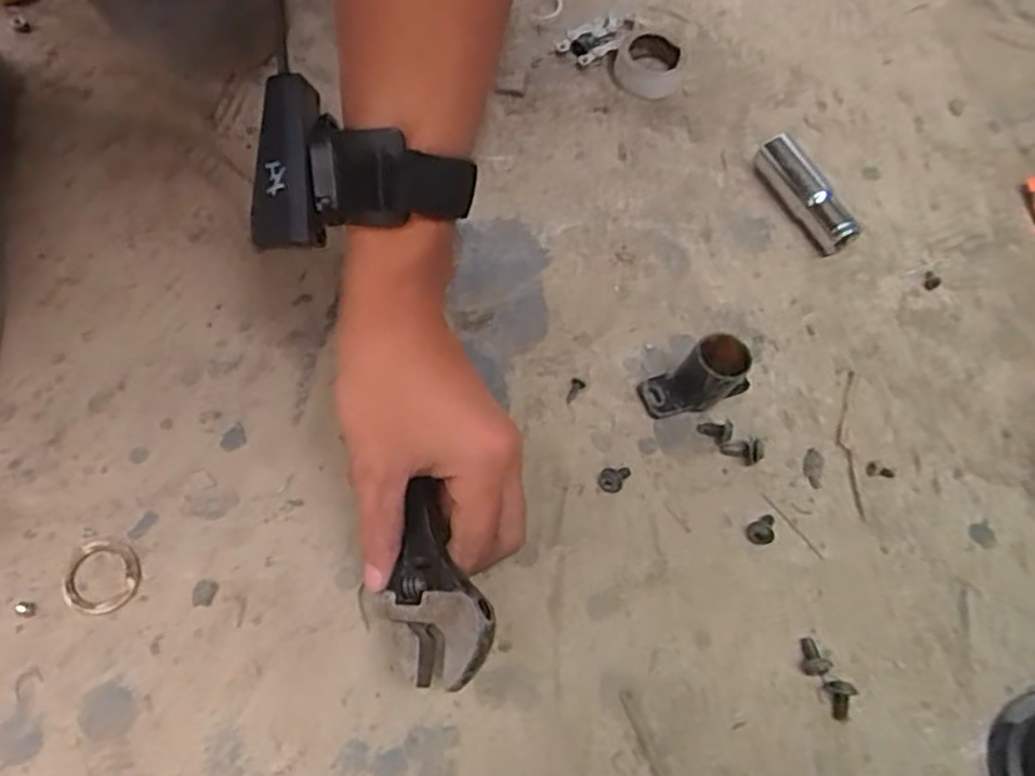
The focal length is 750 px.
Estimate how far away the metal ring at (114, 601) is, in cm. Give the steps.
Endpoints: (62, 578), (143, 578)
Actual size ≈ 3.7 cm
Apparent size = 143 − 62 = 81 px
Distance from the camera = focal length × actual size ÷ apparent size = 750 × 3.7 ÷ 81 = 34.3 cm
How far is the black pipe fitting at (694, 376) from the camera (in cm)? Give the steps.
Endpoints: (641, 403), (750, 352)
Actual size ≈ 6.3 cm
Apparent size = √((750 − 641)² + (403 − 352)²) = 120 px
Distance from the camera = focal length × actual size ÷ apparent size = 750 × 6.3 ÷ 120 = 39.4 cm
